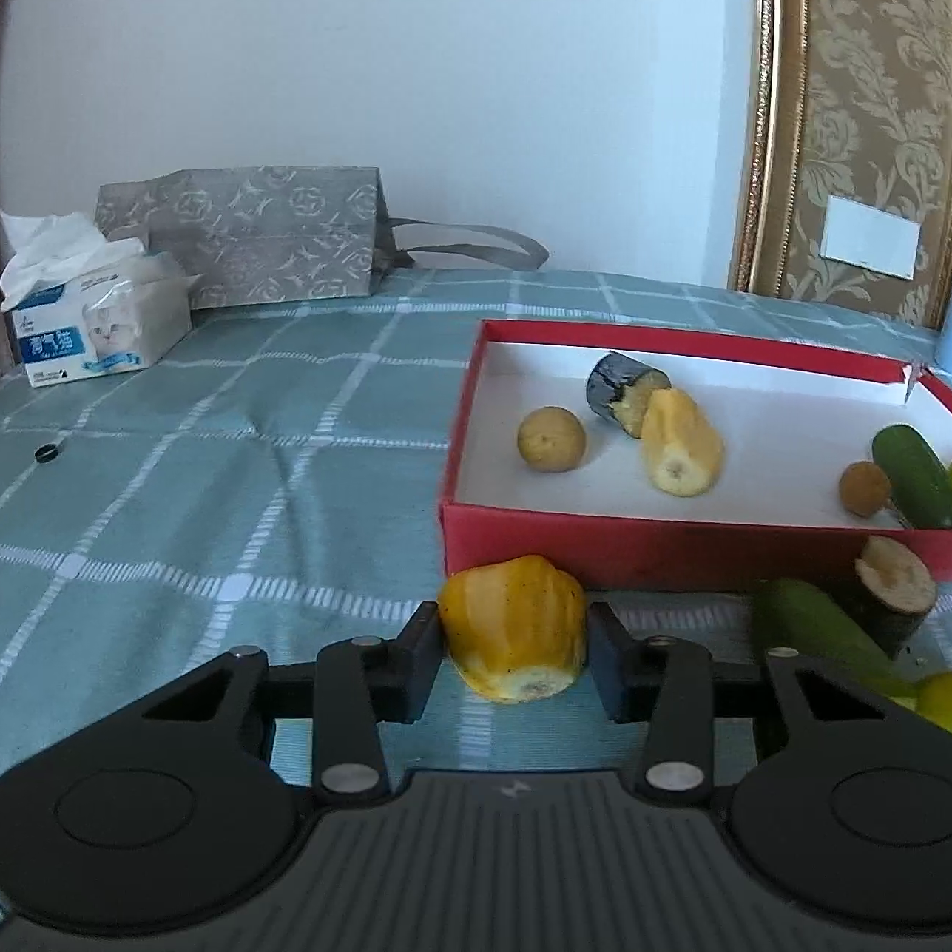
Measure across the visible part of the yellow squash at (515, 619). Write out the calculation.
True size: about 3.9 cm
Opposite edges: (503, 562), (533, 701)
Apparent size = sqrt((533 - 503)^2 + (701 - 562)^2) = 142 px
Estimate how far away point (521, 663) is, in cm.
13.2
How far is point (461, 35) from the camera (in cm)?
55.4
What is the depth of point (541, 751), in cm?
13.9
